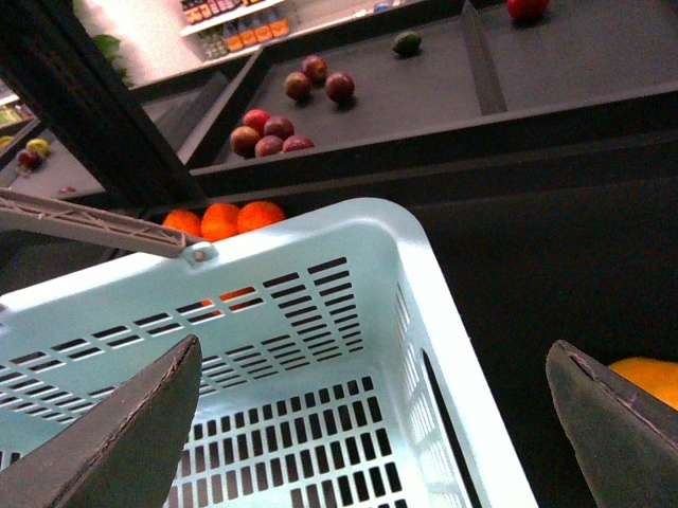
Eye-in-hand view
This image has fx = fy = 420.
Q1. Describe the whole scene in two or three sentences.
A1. A pale plastic basket with a brown handle fills much of the foreground, and a dark gripper finger shows on each side. Behind it are black display bins holding some dark red, orange and green produce. Shelves with rows of bottles or similar containers are blurred in the background at the top left.

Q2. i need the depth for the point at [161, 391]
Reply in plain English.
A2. The point at [161, 391] lies at roughly 7.9 centimetres from the camera.

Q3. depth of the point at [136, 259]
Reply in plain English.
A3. The camera sees the point at [136, 259] at a depth of 25.4 centimetres.

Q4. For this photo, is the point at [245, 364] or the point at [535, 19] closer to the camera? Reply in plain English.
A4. Comparing how far the point at [245, 364] and the point at [535, 19] are from the camera, the nearer is the point at [245, 364].

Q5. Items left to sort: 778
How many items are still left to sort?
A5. 778 items

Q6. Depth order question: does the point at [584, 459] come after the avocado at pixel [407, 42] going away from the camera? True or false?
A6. False

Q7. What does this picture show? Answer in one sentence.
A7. An empty pale basket with slotted sides sits between two gripper fingers, with dark produce bins holding a few fruits behind it.

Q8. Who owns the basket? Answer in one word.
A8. Unknown

